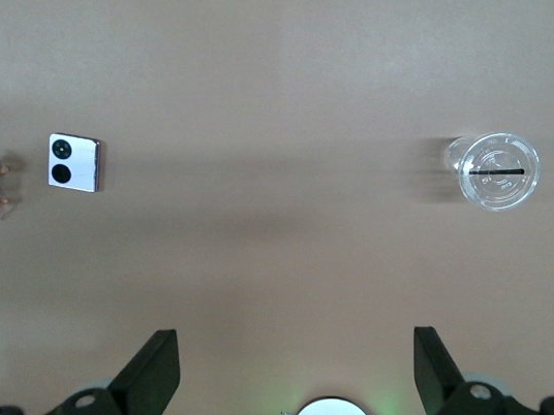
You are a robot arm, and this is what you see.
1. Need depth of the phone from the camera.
63.0 cm.
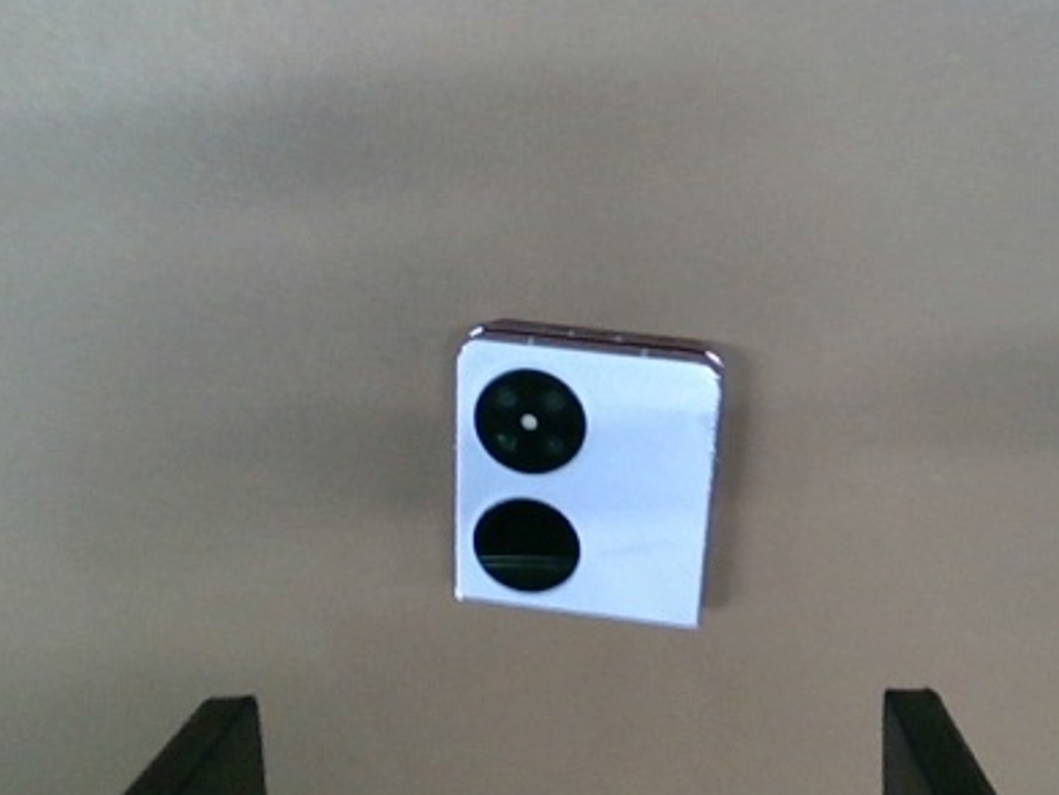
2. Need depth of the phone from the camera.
29.3 cm.
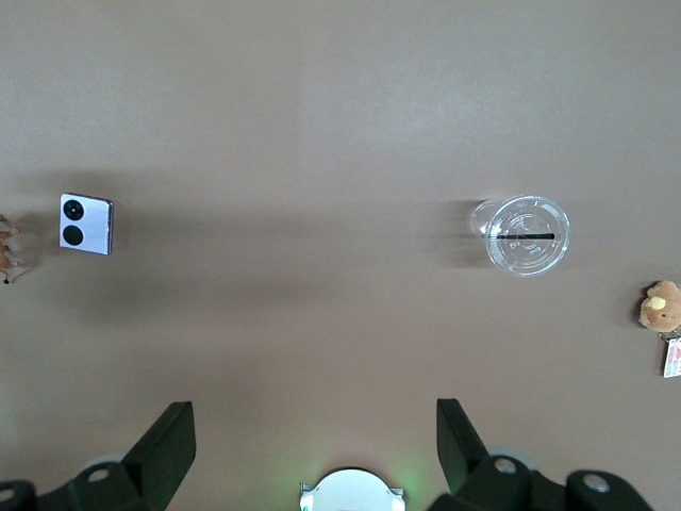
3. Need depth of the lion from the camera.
63.9 cm.
